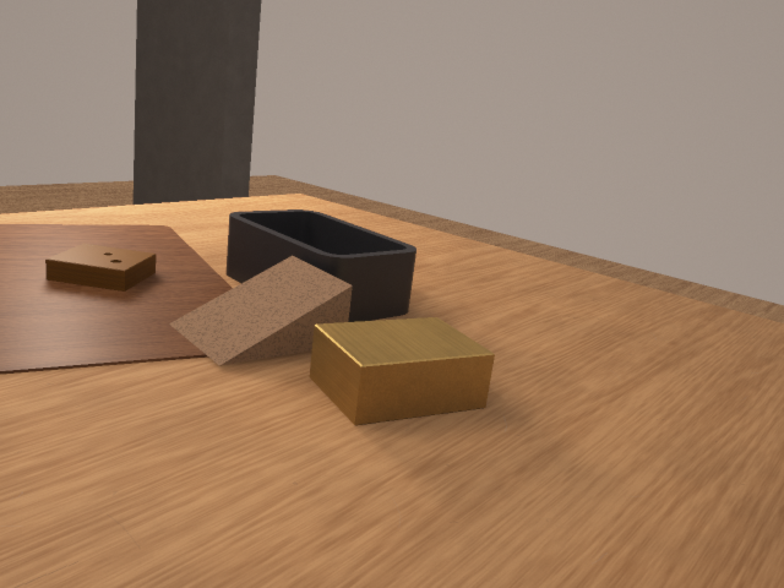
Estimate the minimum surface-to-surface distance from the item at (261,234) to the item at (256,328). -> 0.5cm.
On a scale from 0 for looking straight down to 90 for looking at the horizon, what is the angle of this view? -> 73°.
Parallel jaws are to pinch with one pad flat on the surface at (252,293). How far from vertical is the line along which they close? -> 25°.
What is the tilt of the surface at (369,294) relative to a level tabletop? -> 90°.
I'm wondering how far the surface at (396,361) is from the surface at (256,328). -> 11.5cm.
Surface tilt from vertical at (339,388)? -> 0°.
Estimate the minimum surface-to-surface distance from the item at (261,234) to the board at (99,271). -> 5.8cm.
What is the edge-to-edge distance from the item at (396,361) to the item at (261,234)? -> 8.2cm.
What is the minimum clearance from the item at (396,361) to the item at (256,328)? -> 3.3cm.
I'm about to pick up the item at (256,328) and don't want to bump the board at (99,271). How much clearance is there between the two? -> 7.4cm.
